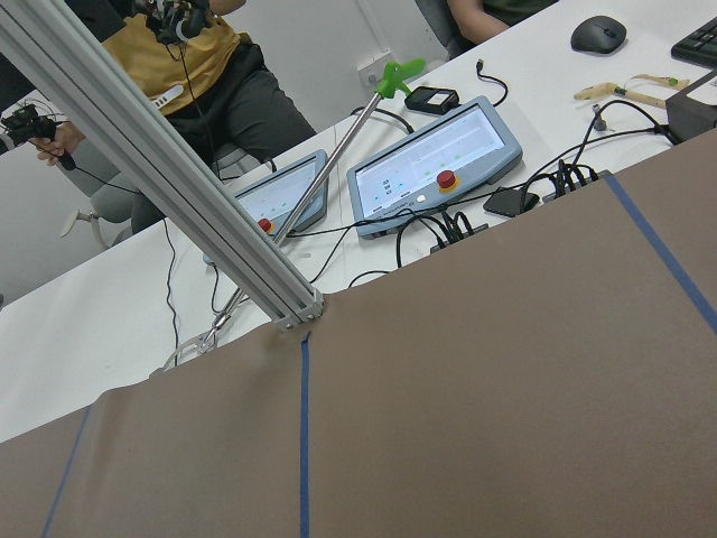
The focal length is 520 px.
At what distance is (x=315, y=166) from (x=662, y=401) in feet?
2.736

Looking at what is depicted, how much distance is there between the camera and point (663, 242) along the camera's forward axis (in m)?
0.492

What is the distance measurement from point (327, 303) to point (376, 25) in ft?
6.383

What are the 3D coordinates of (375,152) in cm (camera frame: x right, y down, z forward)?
(3.3, -23.7, 107.2)

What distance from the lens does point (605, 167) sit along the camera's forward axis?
0.737 metres

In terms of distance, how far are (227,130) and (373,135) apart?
23.74 inches

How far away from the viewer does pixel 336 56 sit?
2.338m

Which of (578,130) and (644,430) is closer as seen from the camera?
(644,430)

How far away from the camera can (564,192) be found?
25.58 inches

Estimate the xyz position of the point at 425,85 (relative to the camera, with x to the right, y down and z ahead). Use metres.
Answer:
(0.141, -0.391, 1.116)

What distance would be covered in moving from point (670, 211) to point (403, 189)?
0.453 metres

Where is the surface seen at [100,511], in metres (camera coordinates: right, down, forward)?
(-0.320, 0.301, 0.636)

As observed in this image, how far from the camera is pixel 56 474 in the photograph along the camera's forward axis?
731 millimetres

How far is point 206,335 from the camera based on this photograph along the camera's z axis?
0.919 metres

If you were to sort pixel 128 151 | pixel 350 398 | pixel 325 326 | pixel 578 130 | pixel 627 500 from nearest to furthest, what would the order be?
pixel 627 500, pixel 128 151, pixel 350 398, pixel 325 326, pixel 578 130

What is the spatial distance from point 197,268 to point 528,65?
2.615ft

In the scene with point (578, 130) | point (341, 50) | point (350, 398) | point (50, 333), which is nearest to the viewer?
point (350, 398)

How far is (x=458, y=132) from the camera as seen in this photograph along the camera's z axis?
36.09 inches

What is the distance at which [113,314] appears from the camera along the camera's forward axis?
1.195 meters

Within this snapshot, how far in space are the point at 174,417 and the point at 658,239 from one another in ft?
1.988

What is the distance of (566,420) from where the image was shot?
430 mm

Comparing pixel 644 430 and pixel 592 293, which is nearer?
pixel 644 430

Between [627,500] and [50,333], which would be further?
[50,333]
